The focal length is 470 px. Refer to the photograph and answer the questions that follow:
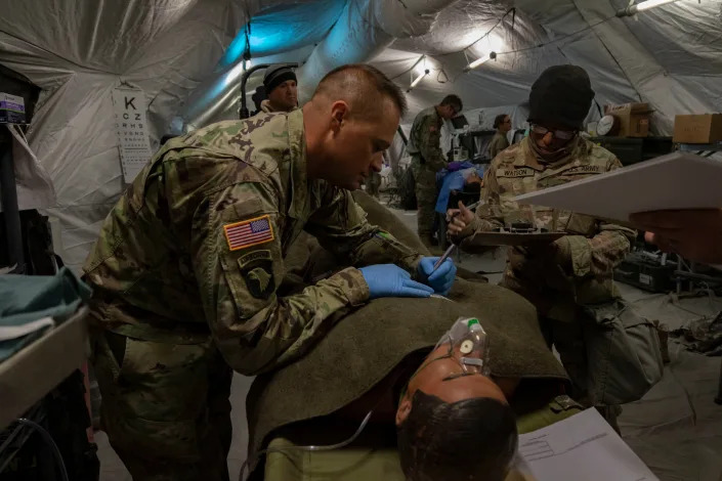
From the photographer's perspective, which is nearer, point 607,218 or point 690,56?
point 607,218

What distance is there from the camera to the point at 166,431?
126 cm

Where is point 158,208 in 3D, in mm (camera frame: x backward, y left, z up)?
(-1146, 490, 78)

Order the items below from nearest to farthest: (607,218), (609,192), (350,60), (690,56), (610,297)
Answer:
(609,192) → (607,218) → (610,297) → (690,56) → (350,60)

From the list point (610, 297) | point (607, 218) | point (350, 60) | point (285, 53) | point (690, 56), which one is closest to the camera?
point (607, 218)

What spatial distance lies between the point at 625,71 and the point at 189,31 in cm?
384

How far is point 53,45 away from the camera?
2178 millimetres

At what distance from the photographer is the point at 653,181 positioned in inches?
31.1

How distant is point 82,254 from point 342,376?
2074 millimetres

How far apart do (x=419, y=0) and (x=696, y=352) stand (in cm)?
303

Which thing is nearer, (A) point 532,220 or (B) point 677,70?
(A) point 532,220

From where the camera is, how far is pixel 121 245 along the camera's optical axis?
47.8 inches

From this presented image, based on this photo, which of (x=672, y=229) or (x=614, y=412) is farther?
(x=614, y=412)

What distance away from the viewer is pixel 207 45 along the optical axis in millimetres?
3275

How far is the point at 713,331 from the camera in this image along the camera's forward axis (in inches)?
125

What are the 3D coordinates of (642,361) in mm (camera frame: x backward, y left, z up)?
(-1754, -1042, -449)

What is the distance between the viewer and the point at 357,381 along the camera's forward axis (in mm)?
1033

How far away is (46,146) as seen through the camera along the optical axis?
228 centimetres

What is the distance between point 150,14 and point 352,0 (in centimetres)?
260

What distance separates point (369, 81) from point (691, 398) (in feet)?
8.44

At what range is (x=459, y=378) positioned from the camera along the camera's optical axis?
34.7 inches

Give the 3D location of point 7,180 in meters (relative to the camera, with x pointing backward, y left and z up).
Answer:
(-1.55, 1.16, 0.20)

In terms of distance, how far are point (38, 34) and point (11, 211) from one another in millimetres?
989
